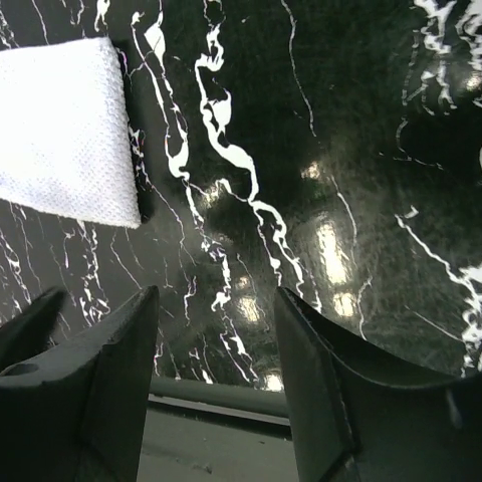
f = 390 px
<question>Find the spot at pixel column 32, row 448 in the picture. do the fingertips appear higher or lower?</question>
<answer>higher</answer>
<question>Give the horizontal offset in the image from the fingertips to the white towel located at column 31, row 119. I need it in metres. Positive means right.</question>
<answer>-0.145</answer>
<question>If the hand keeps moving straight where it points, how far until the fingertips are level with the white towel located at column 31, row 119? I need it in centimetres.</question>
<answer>19.1</answer>
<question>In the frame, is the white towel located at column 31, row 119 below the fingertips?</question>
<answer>no</answer>
